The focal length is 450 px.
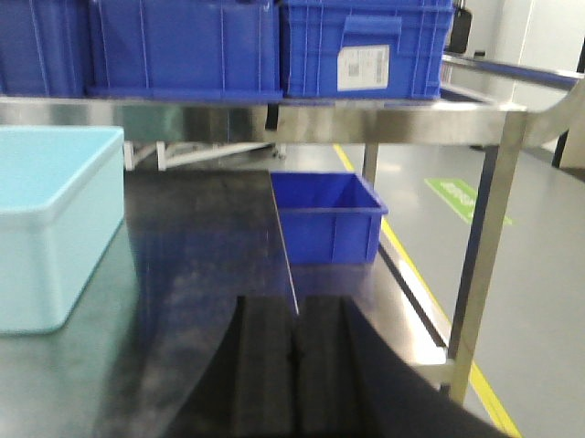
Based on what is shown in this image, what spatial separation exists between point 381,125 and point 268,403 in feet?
2.090

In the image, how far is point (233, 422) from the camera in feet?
0.236

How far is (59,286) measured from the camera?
0.331m

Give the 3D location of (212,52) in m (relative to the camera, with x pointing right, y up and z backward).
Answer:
(-0.138, 0.265, -0.790)

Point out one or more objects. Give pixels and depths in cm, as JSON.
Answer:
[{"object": "white label", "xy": [363, 66], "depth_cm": 82.6}, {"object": "smaller blue crate", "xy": [329, 219], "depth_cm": 117.2}]

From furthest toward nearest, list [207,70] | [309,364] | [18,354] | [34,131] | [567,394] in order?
1. [567,394]
2. [207,70]
3. [34,131]
4. [18,354]
5. [309,364]

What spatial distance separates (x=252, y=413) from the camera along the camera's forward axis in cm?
7.4

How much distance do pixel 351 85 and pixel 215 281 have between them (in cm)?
54.8

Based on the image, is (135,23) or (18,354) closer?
(18,354)

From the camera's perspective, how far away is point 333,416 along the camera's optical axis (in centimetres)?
7.5

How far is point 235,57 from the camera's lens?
0.797 metres

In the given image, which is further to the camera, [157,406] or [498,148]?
[498,148]

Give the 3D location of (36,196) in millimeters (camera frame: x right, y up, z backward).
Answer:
(-293, 9, -521)

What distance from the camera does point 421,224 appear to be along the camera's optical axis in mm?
2147

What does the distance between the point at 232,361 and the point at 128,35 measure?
794mm

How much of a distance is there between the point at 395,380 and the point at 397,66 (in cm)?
82.0

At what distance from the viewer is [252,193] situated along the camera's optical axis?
0.621m

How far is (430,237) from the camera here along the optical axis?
2016mm
